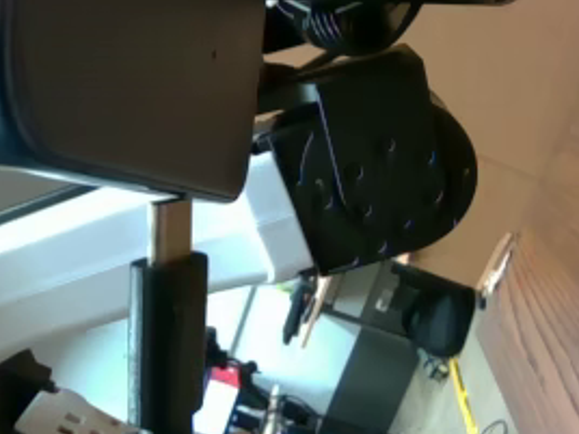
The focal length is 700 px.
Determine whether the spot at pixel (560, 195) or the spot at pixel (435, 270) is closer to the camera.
the spot at pixel (560, 195)
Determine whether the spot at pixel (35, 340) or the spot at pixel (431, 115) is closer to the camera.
the spot at pixel (431, 115)
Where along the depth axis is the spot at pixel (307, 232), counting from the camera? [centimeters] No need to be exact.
around 25 centimetres
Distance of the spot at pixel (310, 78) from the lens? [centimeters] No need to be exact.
around 24 centimetres
